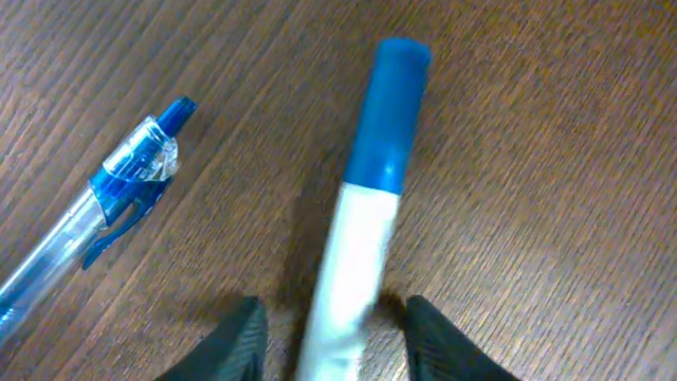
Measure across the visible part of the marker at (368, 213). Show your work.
Physical span ≈ 1.6 cm
Edge pixels: (336, 206), (395, 220)
Apparent span = √((395 − 336)² + (220 − 206)²) = 61 px
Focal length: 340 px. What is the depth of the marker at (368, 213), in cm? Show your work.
Distance from the camera = focal length × physical span / apparent span = 340 × 1.6 / 61 = 8.9 cm
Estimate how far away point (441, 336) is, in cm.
6.9
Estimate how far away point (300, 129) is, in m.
0.100
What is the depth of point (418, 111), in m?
0.090
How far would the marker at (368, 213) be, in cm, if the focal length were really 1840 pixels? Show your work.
Distance from the camera = focal length × physical span / apparent span = 1840 × 1.6 / 61 = 48.3 cm
